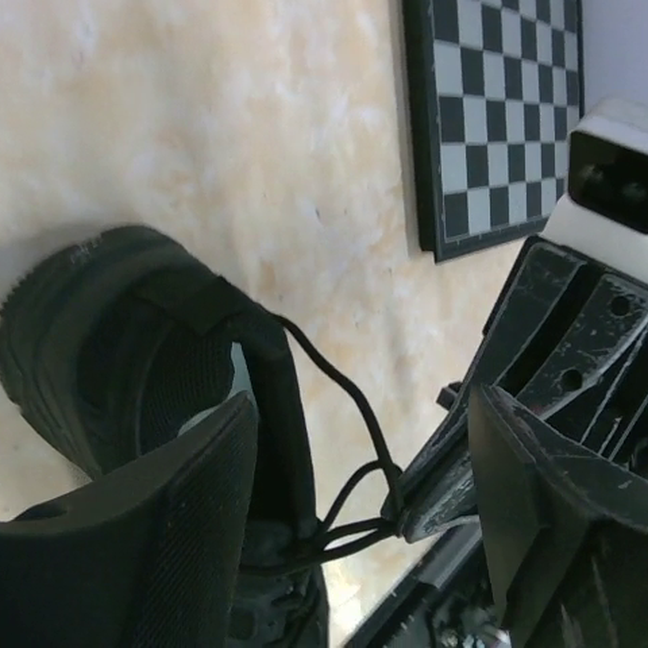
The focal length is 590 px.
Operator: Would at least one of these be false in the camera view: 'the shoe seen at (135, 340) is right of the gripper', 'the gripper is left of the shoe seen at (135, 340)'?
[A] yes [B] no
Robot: A
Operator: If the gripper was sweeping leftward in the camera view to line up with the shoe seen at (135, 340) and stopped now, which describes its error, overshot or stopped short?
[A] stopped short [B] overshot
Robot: A
